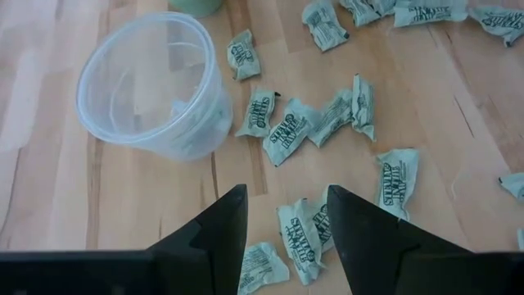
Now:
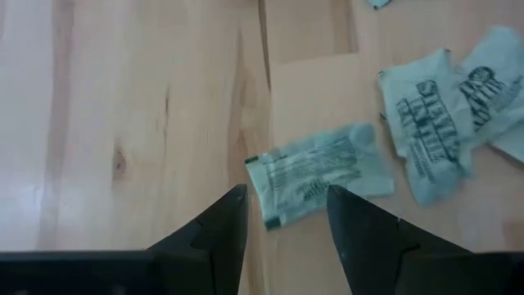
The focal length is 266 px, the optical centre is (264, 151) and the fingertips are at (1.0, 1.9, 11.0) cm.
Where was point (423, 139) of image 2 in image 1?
[297, 249]
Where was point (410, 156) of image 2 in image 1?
[293, 258]
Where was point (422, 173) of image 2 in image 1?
[299, 267]
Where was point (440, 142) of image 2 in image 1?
[304, 251]
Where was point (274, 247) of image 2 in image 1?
out of view
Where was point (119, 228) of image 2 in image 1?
out of view
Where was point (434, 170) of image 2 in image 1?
[303, 266]
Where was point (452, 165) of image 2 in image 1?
[311, 263]
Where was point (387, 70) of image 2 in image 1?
[279, 207]
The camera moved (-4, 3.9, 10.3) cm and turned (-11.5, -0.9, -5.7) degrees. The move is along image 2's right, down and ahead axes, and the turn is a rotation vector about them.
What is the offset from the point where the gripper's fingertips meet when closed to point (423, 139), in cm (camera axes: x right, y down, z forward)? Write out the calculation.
Same point in image 1: (297, 249)
Lens distortion: small
With the camera's turn undone = (297, 249) rotated by (11.5, 0.9, 5.7) degrees = (293, 195)
Disparity in x = 293 - 423 = -130 px
Pixels from centre = 293 - 264 = 29 px
Depth = (focal length * move right - pixels from centre * move ahead) / disparity = (266 * (-4) - 29 * 10.3) / (-130) = (-1064 - 298.7) / (-130) = -1362.7 / (-130) = 10.5 cm
Right of the camera = (x - centre x) * depth / focal length = (423 - 264) * 10.5 / 266 = 6.3 cm
Down from the camera = (y - centre y) * depth / focal length = (139 - 151) * 10.5 / 266 = -0.5 cm
Offset = (right, down, depth) - fingertips = (6.3, -0.5, 10.5) - (1.0, 1.9, 11.0) = (5.3, -2.4, -0.5) cm
Between the fingers? no
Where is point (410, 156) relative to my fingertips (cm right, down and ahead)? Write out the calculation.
Same point in image 1: (293, 258)
Lens distortion: small
With the camera's turn undone = (293, 258) rotated by (11.5, 0.9, 5.7) degrees = (288, 202)
Disparity in x = 288 - 410 = -122 px
Pixels from centre = 288 - 264 = 24 px
Depth = (focal length * move right - pixels from centre * move ahead) / disparity = (266 * (-4) - 24 * 10.3) / (-122) = (-1064 - 247.2) / (-122) = -1311.2 / (-122) = 10.7 cm
Right of the camera = (x - centre x) * depth / focal length = (410 - 264) * 10.7 / 266 = 5.9 cm
Down from the camera = (y - centre y) * depth / focal length = (156 - 151) * 10.7 / 266 = 0.2 cm
Offset = (right, down, depth) - fingertips = (5.9, 0.2, 10.7) - (1.0, 1.9, 11.0) = (4.9, -1.7, -0.3) cm
Between the fingers? maybe
